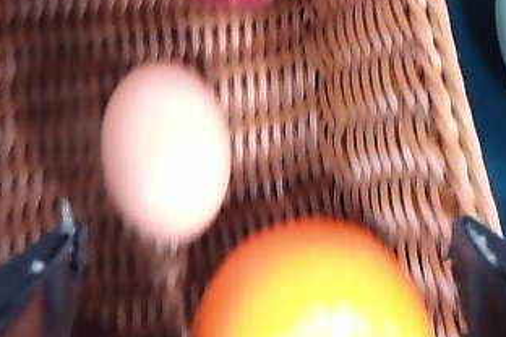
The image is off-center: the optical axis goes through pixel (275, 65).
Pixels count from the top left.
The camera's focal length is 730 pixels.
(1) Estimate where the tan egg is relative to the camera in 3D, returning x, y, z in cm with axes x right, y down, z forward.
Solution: (-3.5, 2.1, 23.9)
